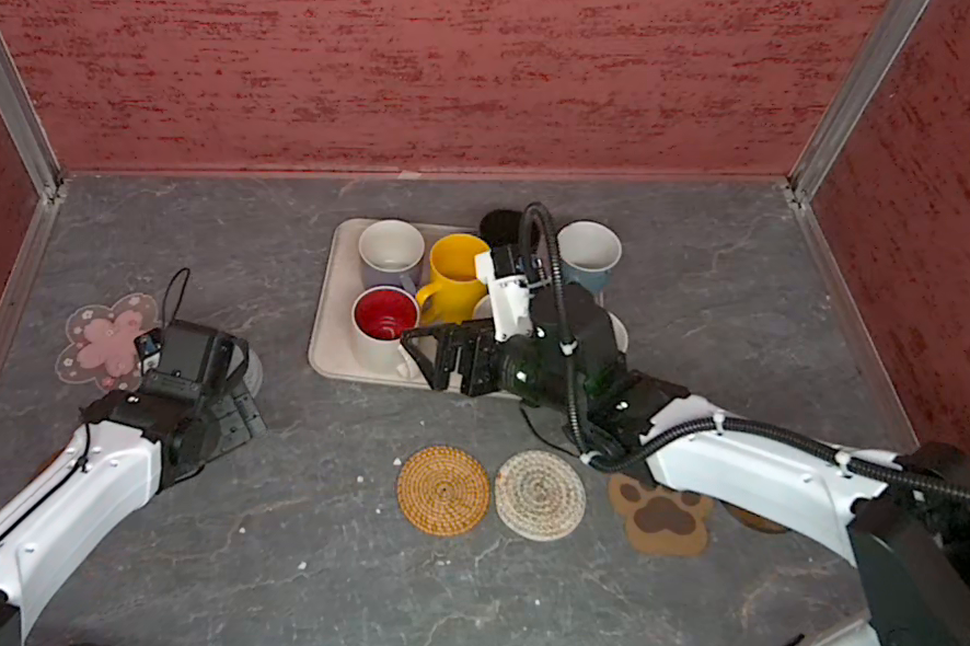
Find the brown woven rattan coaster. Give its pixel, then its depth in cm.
(443, 491), 91.8 cm
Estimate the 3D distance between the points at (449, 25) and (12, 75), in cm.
62.0
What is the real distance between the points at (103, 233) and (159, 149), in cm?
16.0
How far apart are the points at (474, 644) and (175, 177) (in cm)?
79.8
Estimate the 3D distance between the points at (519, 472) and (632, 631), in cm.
19.9
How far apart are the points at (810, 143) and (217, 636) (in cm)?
106.4
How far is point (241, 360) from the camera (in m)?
0.75
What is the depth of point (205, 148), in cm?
123.5
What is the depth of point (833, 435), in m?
0.97
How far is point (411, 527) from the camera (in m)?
0.89
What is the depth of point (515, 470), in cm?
93.2
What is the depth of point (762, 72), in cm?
111.4
